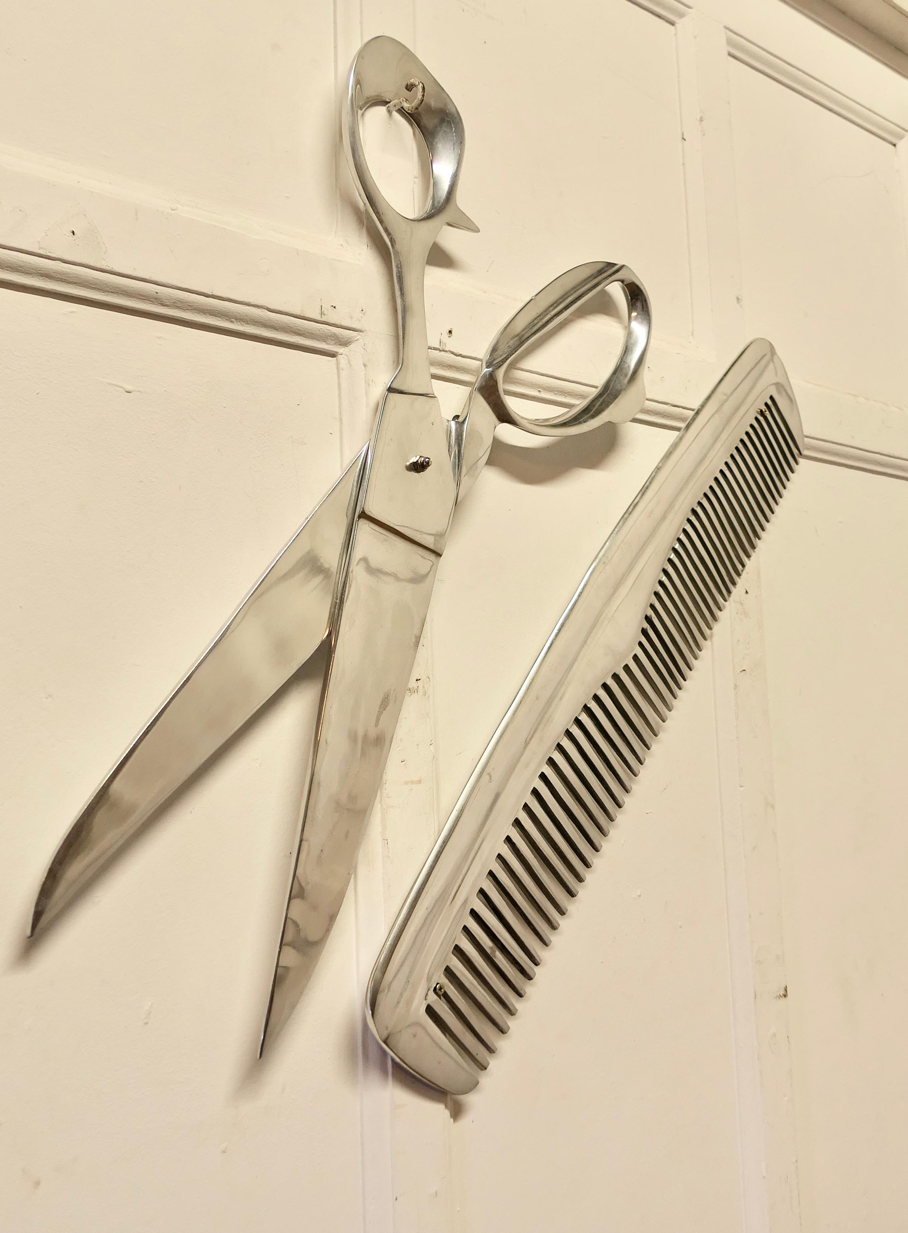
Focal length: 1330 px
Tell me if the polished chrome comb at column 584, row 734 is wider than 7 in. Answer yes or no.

No.

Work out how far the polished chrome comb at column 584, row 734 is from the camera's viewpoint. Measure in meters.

Roughly 1.299 m.

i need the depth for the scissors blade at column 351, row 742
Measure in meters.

Roughly 1.140 m.

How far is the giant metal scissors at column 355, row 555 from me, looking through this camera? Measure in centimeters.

Roughly 116.2 cm.

